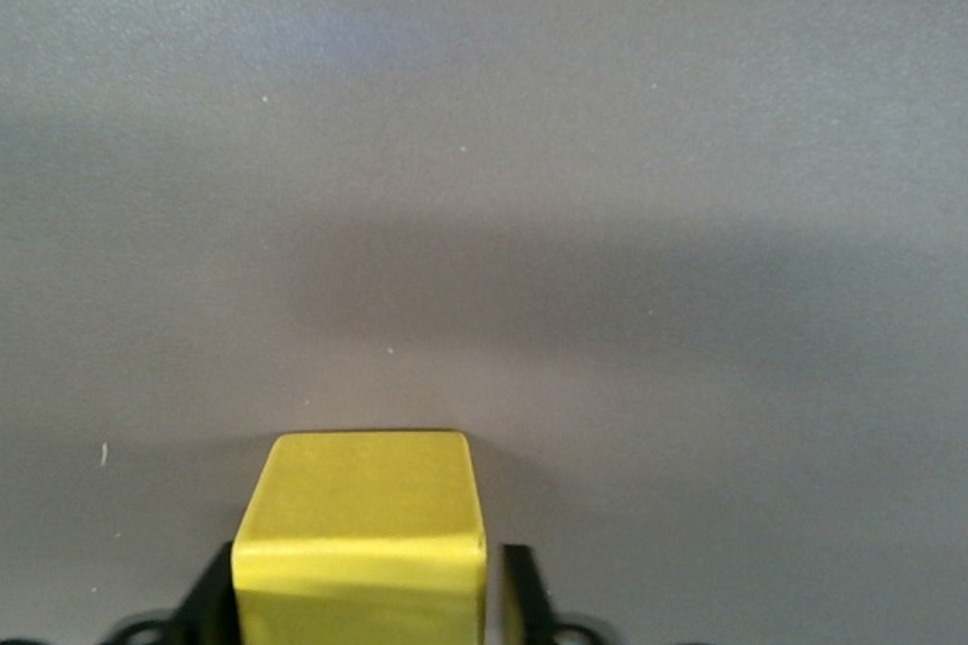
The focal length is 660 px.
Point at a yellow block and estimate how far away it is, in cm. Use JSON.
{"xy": [359, 550], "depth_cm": 12.6}
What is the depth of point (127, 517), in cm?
17.9
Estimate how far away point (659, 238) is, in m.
0.16
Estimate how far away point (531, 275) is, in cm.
16.0
